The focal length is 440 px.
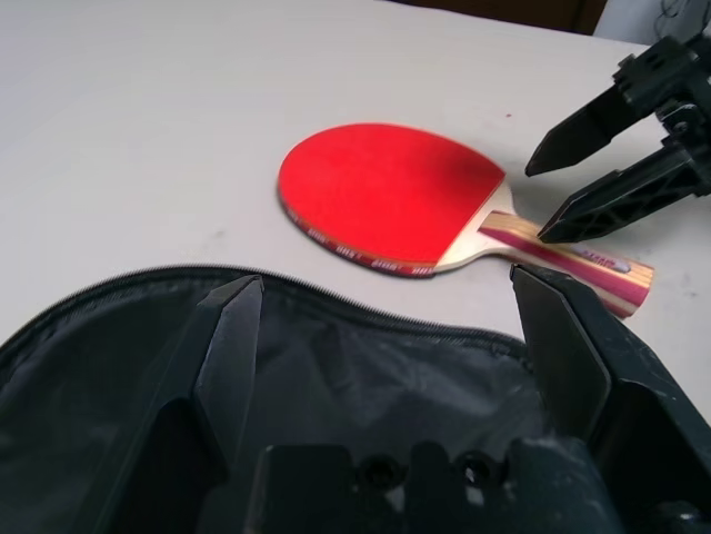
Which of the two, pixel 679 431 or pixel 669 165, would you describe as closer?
pixel 679 431

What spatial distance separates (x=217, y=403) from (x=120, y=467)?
23mm

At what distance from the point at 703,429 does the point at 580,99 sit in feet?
1.709

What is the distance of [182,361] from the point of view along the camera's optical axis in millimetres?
82

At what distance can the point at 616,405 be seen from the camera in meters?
0.075

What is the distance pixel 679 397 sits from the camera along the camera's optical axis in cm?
6.9

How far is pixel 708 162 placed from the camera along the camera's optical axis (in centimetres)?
22.4

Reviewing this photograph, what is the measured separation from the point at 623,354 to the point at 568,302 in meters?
0.018

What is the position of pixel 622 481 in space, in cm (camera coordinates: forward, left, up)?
(7.7, -4.7, -3.7)

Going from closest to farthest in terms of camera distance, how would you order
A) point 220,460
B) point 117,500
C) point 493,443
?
point 117,500
point 220,460
point 493,443

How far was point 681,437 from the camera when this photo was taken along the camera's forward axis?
6.4 centimetres

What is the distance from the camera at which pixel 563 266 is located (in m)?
0.273

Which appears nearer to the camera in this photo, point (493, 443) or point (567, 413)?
point (567, 413)

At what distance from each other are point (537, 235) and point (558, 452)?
0.798ft

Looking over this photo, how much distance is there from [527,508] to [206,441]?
56 mm

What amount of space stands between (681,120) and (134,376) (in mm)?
317

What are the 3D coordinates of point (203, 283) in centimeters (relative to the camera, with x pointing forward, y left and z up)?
(25.6, 8.8, -0.8)

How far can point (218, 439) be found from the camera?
3.27 inches

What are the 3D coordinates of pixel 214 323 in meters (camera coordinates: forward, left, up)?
(0.092, 0.030, -0.011)

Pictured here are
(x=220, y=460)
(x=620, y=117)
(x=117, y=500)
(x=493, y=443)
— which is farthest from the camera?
(x=620, y=117)

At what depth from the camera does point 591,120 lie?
0.970 feet

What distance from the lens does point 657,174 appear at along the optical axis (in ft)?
0.750

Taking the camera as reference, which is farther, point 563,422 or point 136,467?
point 563,422
